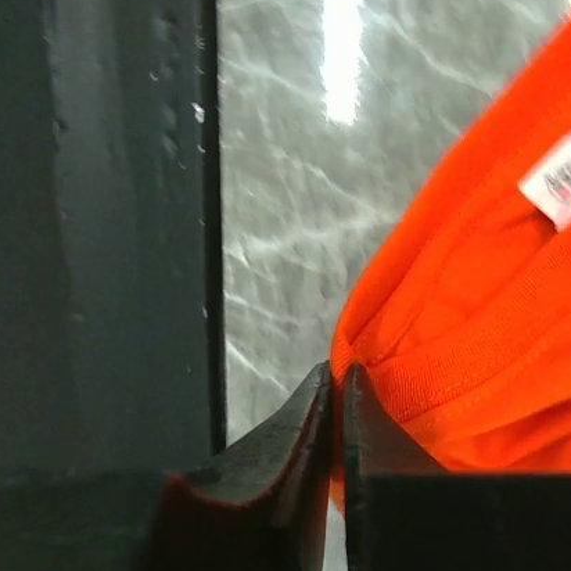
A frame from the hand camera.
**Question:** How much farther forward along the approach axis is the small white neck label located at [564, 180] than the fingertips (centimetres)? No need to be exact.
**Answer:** 7 cm.

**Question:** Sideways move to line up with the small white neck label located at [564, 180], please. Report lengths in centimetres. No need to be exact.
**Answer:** Right 7 cm.

